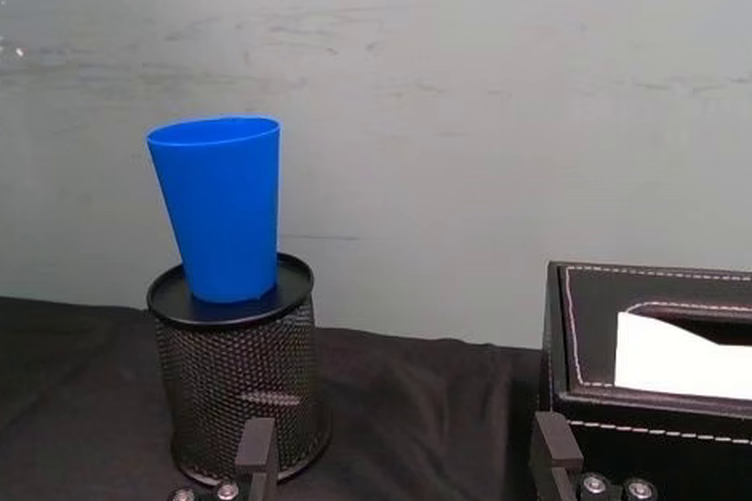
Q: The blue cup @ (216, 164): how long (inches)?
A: 3.7 in
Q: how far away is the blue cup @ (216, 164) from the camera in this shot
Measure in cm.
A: 27.2 cm
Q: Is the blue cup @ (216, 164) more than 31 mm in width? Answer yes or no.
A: Yes
